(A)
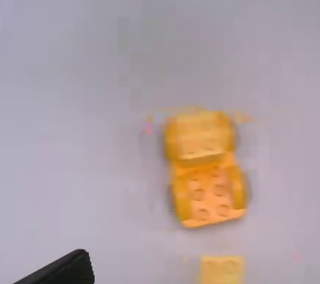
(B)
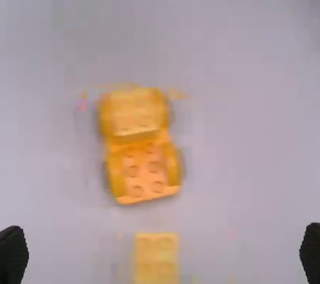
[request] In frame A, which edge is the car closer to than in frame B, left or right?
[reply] right
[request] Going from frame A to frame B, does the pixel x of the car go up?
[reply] no
